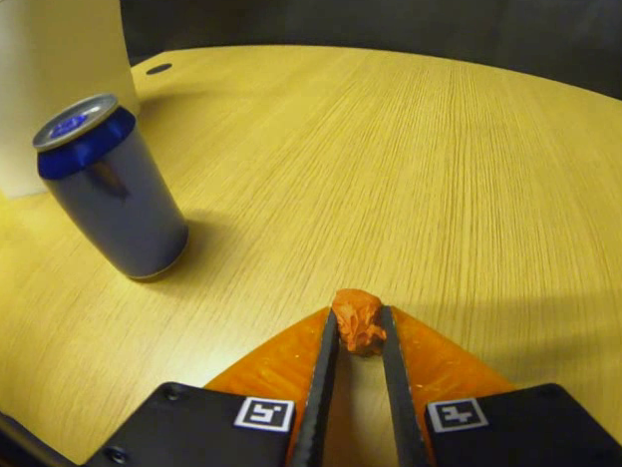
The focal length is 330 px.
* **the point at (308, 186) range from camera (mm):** 220
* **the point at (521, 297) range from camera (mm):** 146
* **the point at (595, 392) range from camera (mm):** 99
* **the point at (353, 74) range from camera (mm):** 365
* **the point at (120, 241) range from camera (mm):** 145
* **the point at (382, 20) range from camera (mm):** 422
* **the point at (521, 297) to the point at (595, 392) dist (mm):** 79
